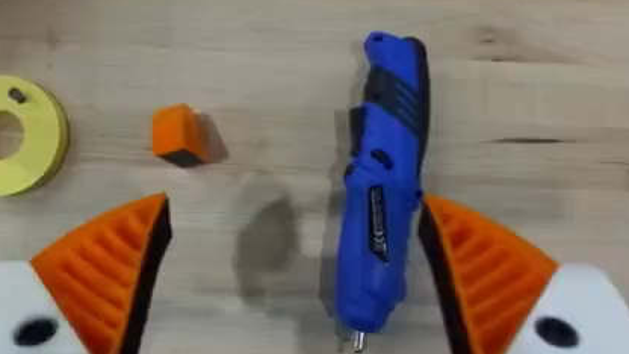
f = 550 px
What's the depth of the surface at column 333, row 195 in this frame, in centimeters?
Its depth is about 42.0cm.
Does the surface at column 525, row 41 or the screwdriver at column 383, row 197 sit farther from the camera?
The surface at column 525, row 41, I'd say.
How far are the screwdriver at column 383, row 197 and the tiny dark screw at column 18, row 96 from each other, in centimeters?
My estimate is 27.5cm.
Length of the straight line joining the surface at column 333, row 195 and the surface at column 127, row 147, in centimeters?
Approximately 16.1cm.
